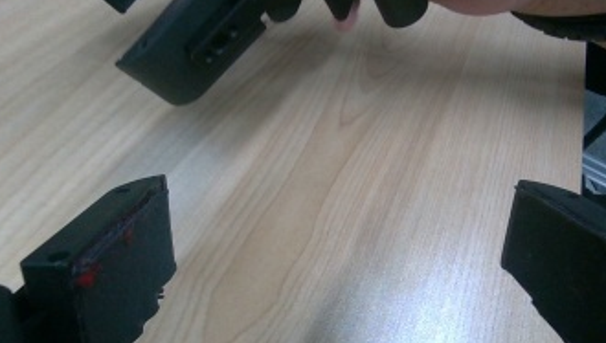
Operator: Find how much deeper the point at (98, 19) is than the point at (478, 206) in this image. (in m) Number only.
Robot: 0.038
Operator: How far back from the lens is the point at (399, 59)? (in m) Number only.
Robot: 0.250
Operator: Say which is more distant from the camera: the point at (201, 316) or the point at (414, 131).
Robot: point at (414, 131)
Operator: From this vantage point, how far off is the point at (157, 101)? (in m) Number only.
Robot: 0.200
